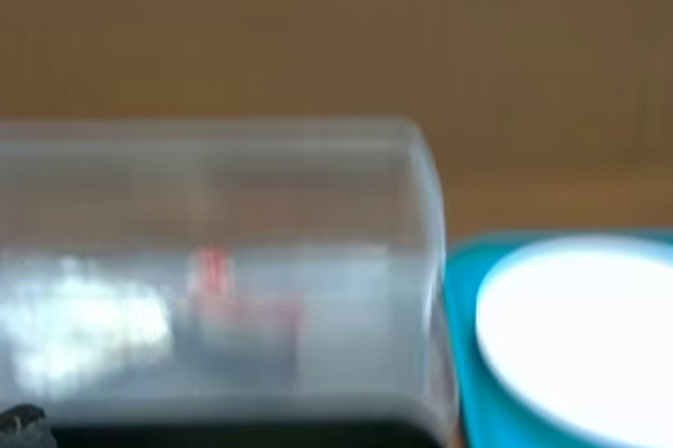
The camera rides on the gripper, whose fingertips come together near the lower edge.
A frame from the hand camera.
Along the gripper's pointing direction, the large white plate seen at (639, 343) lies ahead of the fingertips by 24.6 centimetres.
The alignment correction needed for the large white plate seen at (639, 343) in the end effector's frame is 15.9 centimetres to the right and 17.2 centimetres down.
